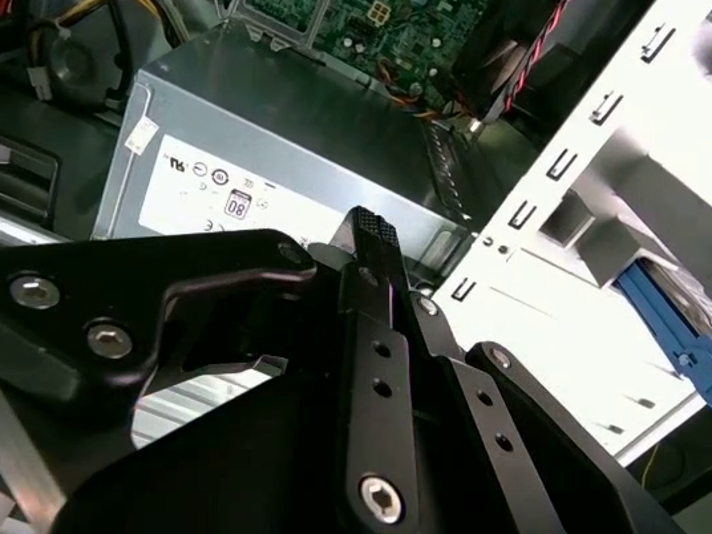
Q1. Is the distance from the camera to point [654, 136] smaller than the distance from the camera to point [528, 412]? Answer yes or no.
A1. no

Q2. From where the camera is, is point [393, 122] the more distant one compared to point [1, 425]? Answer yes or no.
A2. yes

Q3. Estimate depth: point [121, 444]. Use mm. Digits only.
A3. 68

